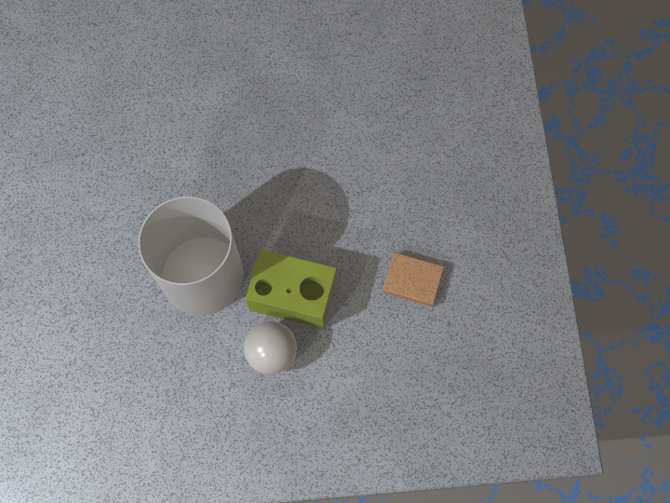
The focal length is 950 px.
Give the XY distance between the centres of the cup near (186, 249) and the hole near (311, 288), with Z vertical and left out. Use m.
0.13

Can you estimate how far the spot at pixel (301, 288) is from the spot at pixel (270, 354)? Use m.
0.09

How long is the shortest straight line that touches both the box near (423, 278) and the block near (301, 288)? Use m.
0.05

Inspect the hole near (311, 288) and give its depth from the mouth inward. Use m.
0.03

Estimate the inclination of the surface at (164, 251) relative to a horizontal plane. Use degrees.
89

